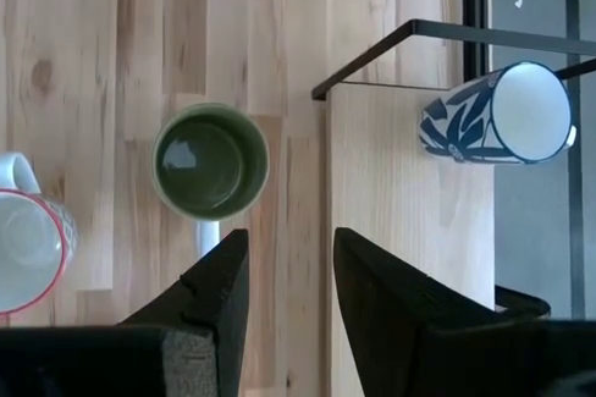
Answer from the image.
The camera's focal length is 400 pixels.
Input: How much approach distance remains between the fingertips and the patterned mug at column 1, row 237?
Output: 21.2 cm ahead.
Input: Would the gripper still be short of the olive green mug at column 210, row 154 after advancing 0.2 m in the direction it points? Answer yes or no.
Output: Yes.
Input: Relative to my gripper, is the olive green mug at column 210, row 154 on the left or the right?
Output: Left for the olive green mug at column 210, row 154.
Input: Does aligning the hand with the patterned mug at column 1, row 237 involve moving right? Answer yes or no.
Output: No.
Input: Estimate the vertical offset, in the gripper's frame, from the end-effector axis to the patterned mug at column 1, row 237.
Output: In gripper coordinates, the vertical correction needed to align with the patterned mug at column 1, row 237 is 11.6 cm down.
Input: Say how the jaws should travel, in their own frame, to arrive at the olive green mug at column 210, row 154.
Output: It's 5.8 cm to the left, 6.1 cm down and 28.6 cm forward.
